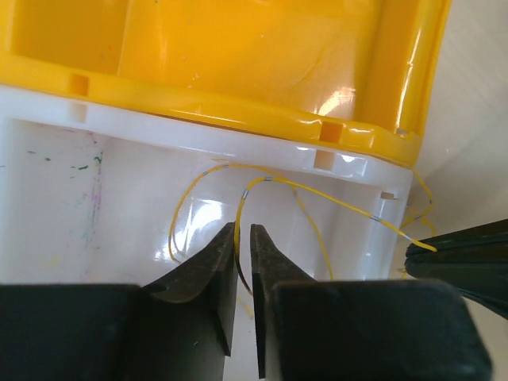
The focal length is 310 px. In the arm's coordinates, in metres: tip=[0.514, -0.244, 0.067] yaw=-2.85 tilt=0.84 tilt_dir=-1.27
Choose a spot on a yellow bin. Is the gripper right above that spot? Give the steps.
Yellow bin: pixel (334, 73)
Going straight down, the gripper lands at: (244, 228)
Gap right in the picture ≈ 0.051 m
Gap up in the picture ≈ 0.084 m
Picture right, in the arm's axes = (cos(yaw), sin(yaw)) = (cos(-2.85), sin(-2.85)) = (-0.958, -0.287)
Picture up, in the arm's axes = (-sin(yaw), cos(yaw)) = (0.287, -0.958)
Move = gap right × picture right + gap up × picture up = 0.051 × (-0.958, -0.287) + 0.084 × (0.287, -0.958) = (-0.025, -0.095) m
Goal = tip + move = (0.514, -0.244) + (-0.025, -0.095) = (0.489, -0.339) m
Distance to move = √((-0.025)² + (-0.095)²) = 0.098 m
Lined up (within 0.02 m)? 0.098 ≥ 0.02, so no
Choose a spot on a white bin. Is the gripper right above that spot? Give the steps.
White bin: pixel (96, 176)
Going straight down, the gripper lands at: (244, 228)
Gap right in the picture ≈ -0.086 m
Gap up in the picture ≈ 0.026 m
Picture right, in the arm's axes = (cos(yaw), sin(yaw)) = (cos(-2.85), sin(-2.85)) = (-0.958, -0.287)
Picture up, in the arm's axes = (-sin(yaw), cos(yaw)) = (0.287, -0.958)
Move = gap right × picture right + gap up × picture up = -0.086 × (-0.958, -0.287) + 0.026 × (0.287, -0.958) = (0.090, 0.000) m
Goal = tip + move = (0.514, -0.244) + (0.090, 0.000) = (0.604, -0.244) m
Distance to move = √(0.090² + 0.000²) = 0.090 m
Lined up (within 0.02 m)? 0.090 ≥ 0.02, so no
